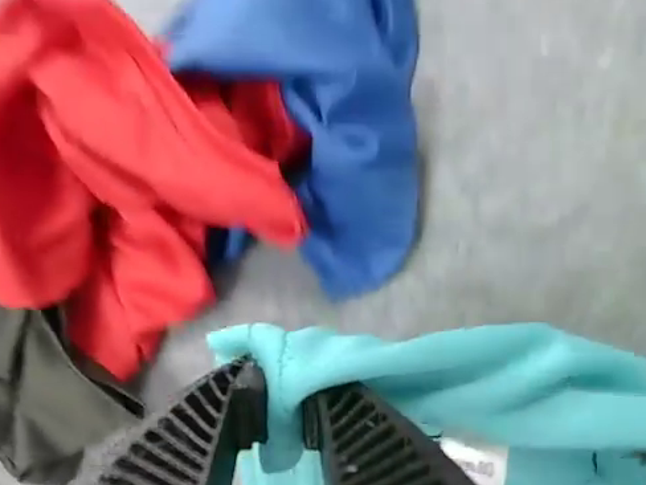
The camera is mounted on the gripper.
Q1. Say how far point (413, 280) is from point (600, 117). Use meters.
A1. Best guess: 0.141 m.

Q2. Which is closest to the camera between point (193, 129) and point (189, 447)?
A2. Point (189, 447) is closer to the camera.

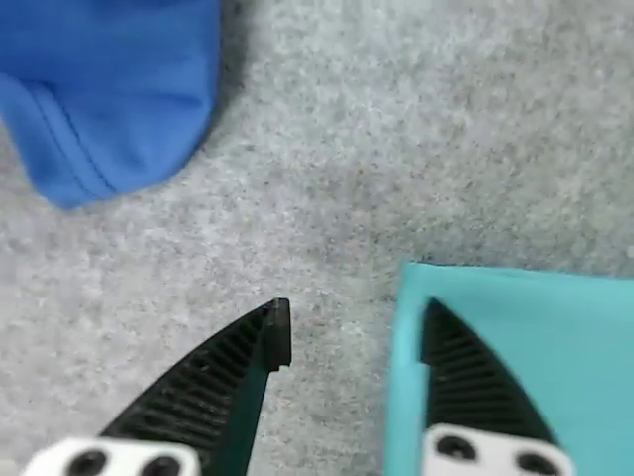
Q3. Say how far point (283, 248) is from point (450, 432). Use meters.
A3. Best guess: 0.077 m.

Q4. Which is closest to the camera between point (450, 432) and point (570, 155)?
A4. Point (450, 432) is closer to the camera.

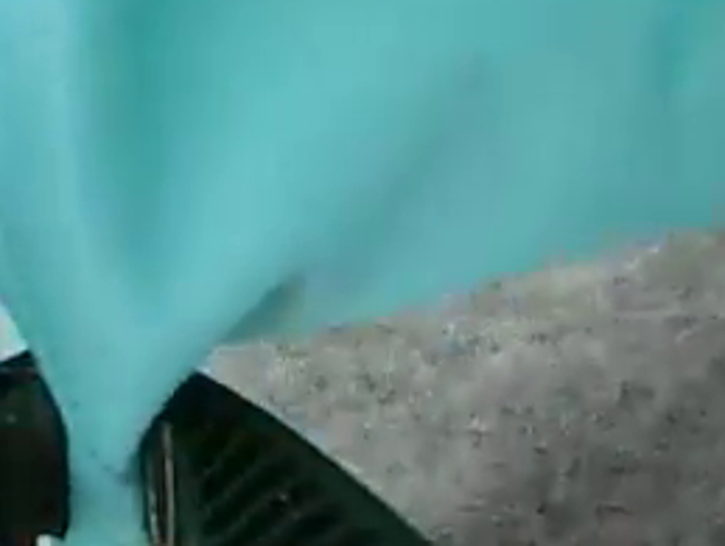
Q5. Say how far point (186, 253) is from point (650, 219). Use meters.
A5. Best guess: 0.058 m.

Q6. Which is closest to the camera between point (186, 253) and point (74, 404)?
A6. Point (74, 404) is closer to the camera.

